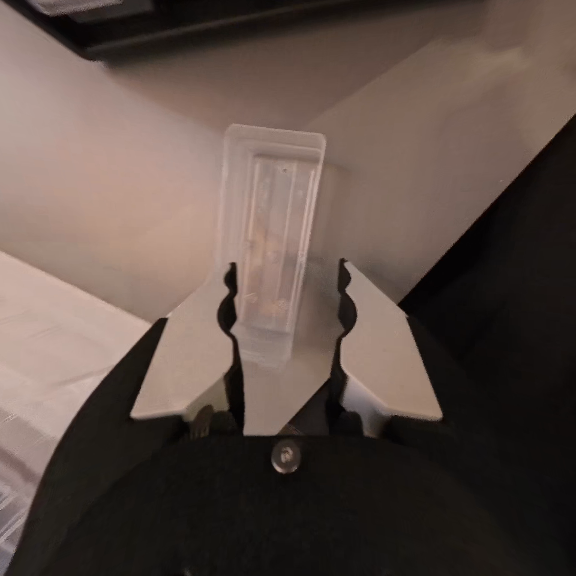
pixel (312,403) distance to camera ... 21 centimeters
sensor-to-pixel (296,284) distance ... 19 centimeters
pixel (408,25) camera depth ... 15 centimeters
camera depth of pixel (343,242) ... 18 centimeters
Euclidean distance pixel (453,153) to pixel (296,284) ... 14 centimeters
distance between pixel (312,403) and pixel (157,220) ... 20 centimeters
